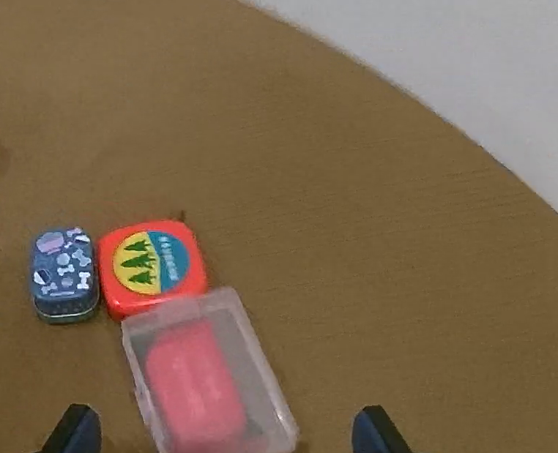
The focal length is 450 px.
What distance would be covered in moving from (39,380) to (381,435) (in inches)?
5.83

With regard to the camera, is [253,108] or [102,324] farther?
[253,108]

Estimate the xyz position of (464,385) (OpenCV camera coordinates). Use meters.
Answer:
(0.099, 0.079, 0.211)

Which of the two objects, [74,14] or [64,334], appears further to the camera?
[74,14]

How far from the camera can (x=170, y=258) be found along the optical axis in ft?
0.637

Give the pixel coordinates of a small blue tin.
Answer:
(61, 275)

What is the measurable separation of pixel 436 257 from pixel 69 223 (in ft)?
0.688

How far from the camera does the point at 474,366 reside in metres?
0.219

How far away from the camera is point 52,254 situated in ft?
0.591

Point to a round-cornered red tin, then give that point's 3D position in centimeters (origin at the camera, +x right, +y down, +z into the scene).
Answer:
[153,266], at (-5.4, 1.7, 19.0)

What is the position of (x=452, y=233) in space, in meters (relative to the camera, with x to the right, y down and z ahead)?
(0.112, 0.002, 0.276)

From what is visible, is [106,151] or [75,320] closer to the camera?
[75,320]

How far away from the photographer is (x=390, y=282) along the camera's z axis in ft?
0.795

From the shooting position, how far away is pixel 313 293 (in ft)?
0.749

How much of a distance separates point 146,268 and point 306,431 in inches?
3.95

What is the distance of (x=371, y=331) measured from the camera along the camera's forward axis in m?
0.221

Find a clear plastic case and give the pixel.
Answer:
(208,387)

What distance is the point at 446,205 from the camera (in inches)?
11.47

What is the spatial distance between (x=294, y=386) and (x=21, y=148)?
0.217 metres

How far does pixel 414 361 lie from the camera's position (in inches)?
8.45
